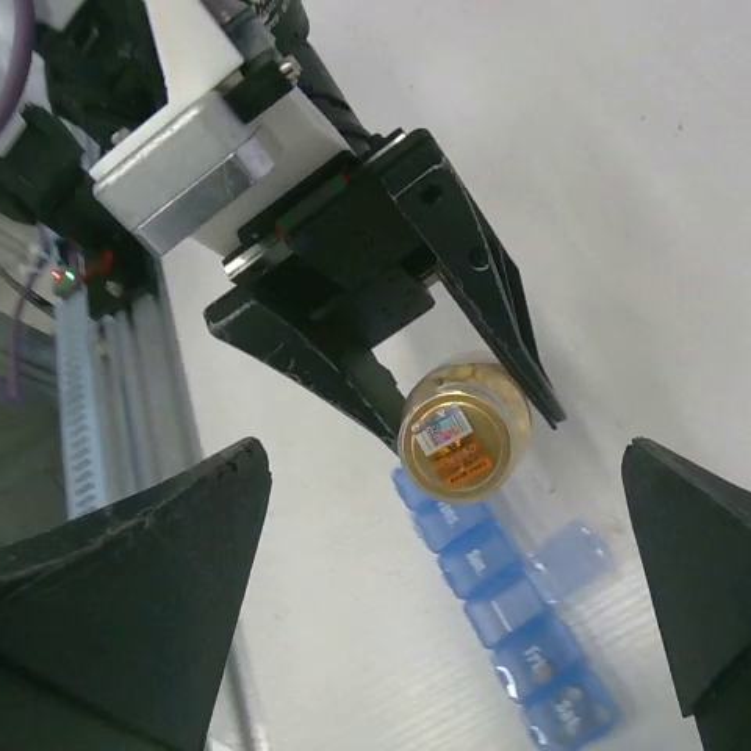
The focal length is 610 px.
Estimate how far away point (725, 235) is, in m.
0.373
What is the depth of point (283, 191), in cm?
20.2
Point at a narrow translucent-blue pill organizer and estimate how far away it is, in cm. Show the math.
Position in the image: (507, 587)
Edges: (469, 620), (599, 548)
Apparent size = sqrt((599 - 469)^2 + (620 - 548)^2) = 149 px
True size ≈ 7.9 cm
Distance = focal length * true size / apparent size = 610 * 7.9 / 149 = 32.3 cm
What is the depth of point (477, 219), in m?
0.213
